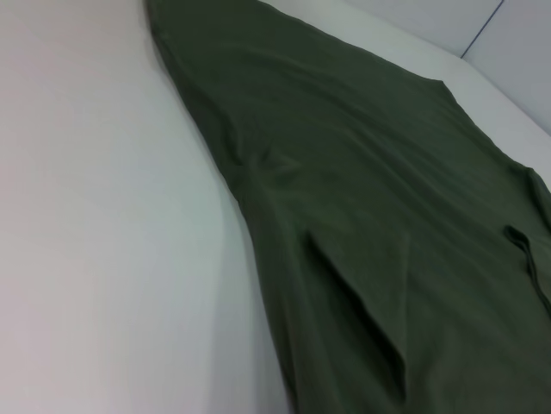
Question: What is the distance between the spot at x=469, y=57 and the spot at x=368, y=92, measured point to point? Report lengths in centimetres. Return JSON.
Answer: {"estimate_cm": 71.1}

Question: Which lies at a shorter distance from the camera: the spot at x=292, y=400 or the spot at x=282, y=32? Return JSON.
Answer: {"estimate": "spot at x=292, y=400"}

Question: Which has the larger distance to the camera, the spot at x=469, y=57 or the spot at x=399, y=278? Return JSON.
Answer: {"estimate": "spot at x=469, y=57"}

Question: between the spot at x=472, y=46 and the spot at x=14, y=229 which is further from camera
Return JSON.
Answer: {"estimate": "spot at x=472, y=46"}

Question: The spot at x=368, y=92 — depth? Report lengths in centimetres. Return JSON.
Answer: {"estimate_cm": 64.4}

